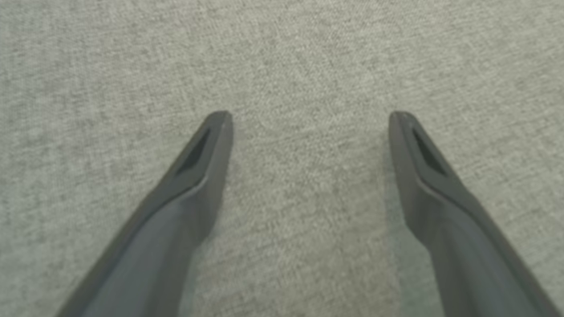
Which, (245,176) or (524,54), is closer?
(245,176)

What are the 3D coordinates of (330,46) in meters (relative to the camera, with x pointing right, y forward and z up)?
(0.015, 0.117, 0.034)

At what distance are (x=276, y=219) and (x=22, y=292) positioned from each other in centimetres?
5.5

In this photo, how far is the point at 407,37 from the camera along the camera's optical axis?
12.1cm

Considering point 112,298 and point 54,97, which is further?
point 54,97

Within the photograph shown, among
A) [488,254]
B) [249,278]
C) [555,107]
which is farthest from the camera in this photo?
[555,107]

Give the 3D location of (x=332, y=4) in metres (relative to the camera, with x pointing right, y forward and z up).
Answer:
(0.017, 0.125, 0.051)

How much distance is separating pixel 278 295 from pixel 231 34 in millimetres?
74

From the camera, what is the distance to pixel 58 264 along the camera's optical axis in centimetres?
8.8

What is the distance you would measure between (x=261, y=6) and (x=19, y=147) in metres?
0.08

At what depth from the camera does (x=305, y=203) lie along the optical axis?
0.318ft

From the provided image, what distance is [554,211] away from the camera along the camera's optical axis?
0.332 feet

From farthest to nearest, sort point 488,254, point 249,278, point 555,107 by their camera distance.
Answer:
point 555,107
point 249,278
point 488,254

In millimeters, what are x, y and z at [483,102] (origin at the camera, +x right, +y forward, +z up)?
(60, 112, 16)

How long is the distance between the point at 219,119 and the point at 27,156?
0.05 metres

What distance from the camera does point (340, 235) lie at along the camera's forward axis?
0.10 metres

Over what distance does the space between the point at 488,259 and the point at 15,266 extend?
3.66 inches

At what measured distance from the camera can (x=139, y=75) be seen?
0.11 m

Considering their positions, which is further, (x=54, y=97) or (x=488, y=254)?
(x=54, y=97)

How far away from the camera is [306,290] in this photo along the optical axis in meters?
0.09

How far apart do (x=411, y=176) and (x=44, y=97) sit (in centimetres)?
9.5

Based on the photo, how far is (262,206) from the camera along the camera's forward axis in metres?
0.10

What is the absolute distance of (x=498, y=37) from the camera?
0.12 metres
